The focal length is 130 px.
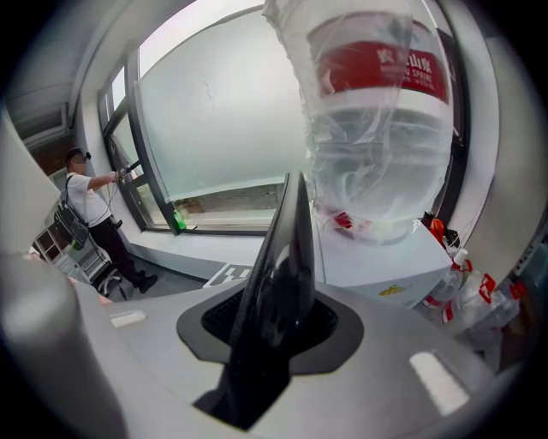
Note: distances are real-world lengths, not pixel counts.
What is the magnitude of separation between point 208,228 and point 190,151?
666mm

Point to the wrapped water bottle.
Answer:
[377,111]

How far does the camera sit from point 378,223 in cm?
16.0

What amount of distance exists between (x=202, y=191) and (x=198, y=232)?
1.399 feet

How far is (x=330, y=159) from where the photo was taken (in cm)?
14.9

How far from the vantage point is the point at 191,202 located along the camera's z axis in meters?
1.15

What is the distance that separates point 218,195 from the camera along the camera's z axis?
3.436 ft

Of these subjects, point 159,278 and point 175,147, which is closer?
point 175,147

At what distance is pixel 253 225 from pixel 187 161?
0.73m

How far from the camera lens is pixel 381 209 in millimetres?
140

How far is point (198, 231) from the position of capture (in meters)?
1.13

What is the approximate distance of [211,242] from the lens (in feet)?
3.33

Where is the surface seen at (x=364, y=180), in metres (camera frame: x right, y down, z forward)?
(0.106, -0.041, 0.130)

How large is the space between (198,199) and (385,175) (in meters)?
1.30

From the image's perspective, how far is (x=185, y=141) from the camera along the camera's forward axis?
761 millimetres

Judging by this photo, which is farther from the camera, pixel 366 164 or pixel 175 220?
pixel 175 220

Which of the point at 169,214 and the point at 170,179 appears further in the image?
the point at 169,214

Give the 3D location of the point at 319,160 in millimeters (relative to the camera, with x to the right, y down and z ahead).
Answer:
(65, -78, 168)
